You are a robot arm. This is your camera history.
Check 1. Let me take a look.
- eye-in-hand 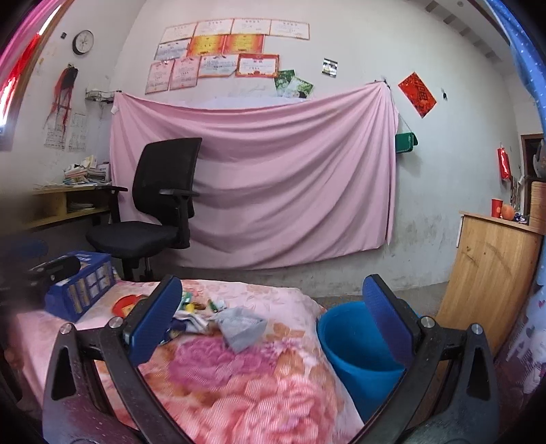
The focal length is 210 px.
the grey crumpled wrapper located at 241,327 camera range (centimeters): 26.8
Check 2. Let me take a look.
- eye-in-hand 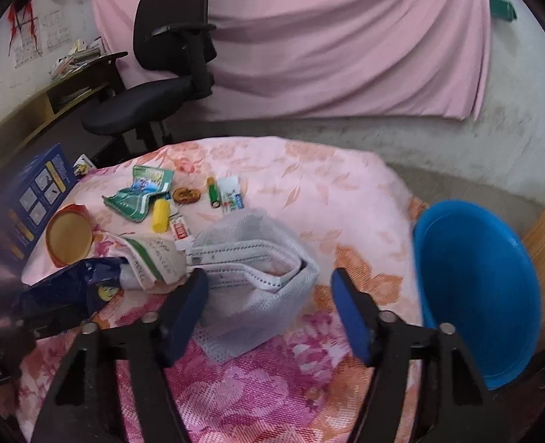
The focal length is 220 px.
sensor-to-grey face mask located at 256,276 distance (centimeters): 10.9
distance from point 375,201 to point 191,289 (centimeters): 18.7
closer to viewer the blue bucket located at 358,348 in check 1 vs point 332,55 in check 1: blue bucket located at 358,348 in check 1
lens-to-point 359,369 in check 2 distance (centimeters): 10.1
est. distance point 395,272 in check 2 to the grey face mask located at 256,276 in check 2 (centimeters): 11.0
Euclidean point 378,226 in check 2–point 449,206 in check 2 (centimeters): 17.7
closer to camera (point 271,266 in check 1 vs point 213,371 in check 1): point 213,371 in check 1
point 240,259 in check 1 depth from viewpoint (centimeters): 122.8
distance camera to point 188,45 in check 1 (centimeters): 107.3
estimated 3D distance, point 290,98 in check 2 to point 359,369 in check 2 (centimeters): 98.8
